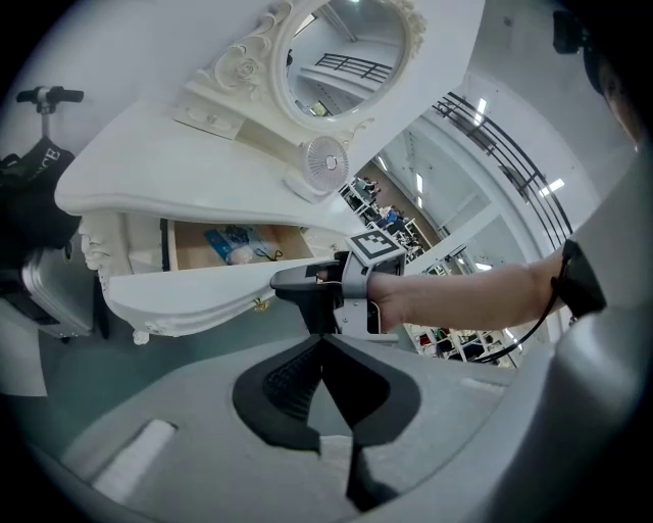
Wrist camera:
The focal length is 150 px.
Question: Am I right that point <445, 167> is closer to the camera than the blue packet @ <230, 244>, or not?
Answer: No.

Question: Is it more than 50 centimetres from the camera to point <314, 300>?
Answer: No.

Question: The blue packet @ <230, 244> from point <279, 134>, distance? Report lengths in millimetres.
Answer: 365 millimetres.

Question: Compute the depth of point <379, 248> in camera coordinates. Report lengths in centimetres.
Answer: 19.2 centimetres.

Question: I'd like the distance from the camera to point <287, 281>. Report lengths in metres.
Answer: 0.210 metres.

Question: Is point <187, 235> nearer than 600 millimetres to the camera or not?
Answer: Yes.

